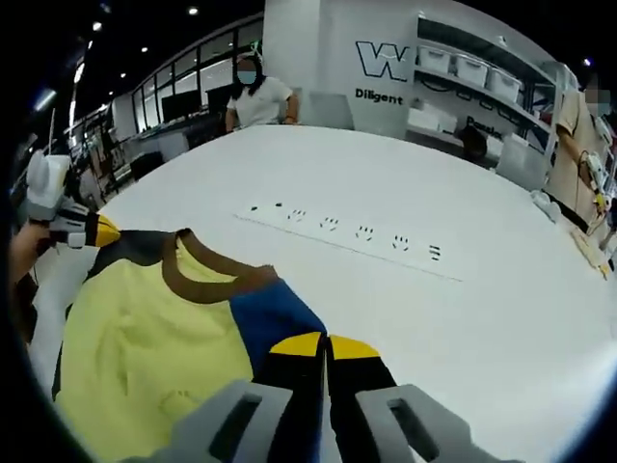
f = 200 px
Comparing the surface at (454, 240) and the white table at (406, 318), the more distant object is the surface at (454, 240).
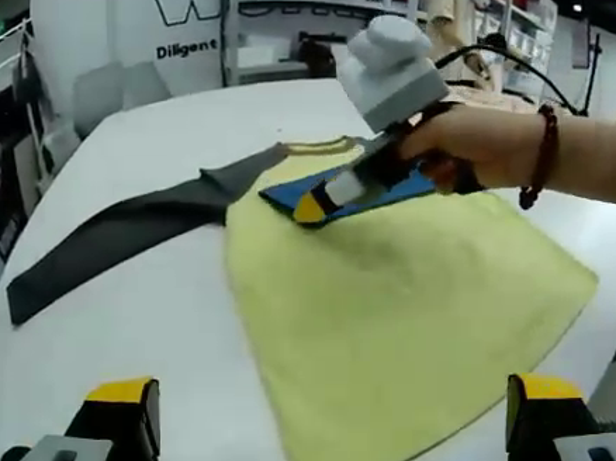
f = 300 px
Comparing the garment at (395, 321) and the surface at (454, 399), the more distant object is the garment at (395, 321).
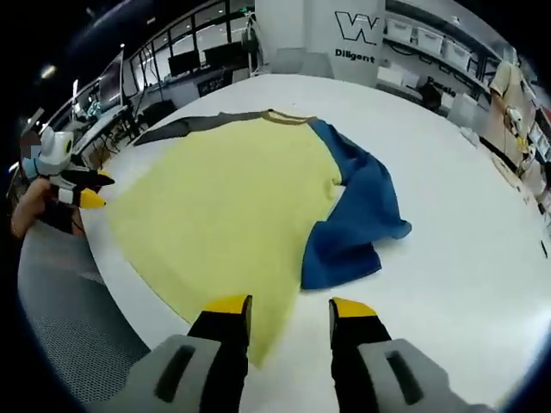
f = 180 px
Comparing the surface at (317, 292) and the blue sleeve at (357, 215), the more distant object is the blue sleeve at (357, 215).
